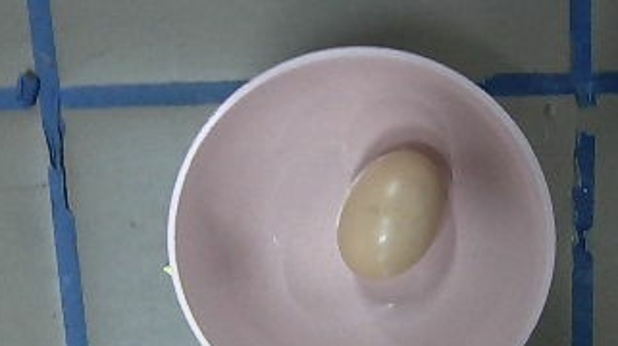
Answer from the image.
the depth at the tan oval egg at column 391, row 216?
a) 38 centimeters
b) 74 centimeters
a
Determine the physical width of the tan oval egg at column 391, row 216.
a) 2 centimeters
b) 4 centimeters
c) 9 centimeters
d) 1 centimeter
b
